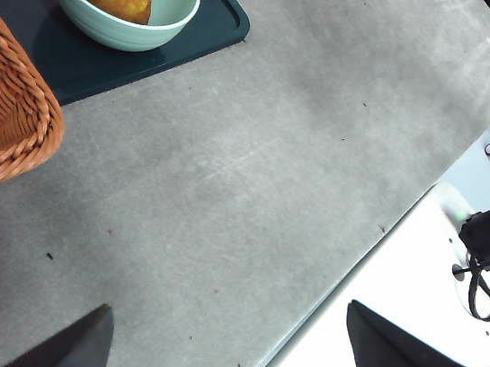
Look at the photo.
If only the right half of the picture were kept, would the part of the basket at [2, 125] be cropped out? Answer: yes
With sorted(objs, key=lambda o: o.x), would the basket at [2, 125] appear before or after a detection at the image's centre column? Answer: before
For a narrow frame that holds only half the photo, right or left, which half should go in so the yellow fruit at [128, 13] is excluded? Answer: right
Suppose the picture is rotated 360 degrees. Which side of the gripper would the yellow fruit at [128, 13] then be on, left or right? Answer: left
